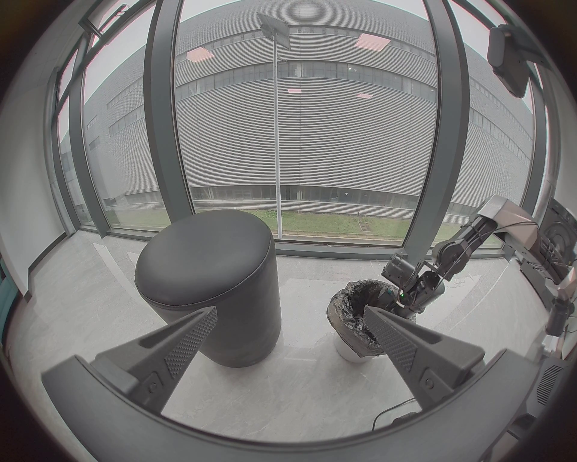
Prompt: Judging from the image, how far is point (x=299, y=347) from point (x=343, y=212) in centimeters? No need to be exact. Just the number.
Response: 69

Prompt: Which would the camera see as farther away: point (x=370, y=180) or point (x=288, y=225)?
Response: point (x=288, y=225)

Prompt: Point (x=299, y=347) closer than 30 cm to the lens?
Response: No

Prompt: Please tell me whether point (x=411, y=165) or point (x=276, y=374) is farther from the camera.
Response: point (x=411, y=165)

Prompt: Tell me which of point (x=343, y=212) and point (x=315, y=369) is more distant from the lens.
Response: point (x=343, y=212)

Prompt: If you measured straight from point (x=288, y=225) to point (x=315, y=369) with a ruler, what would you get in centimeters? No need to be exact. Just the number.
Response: 72

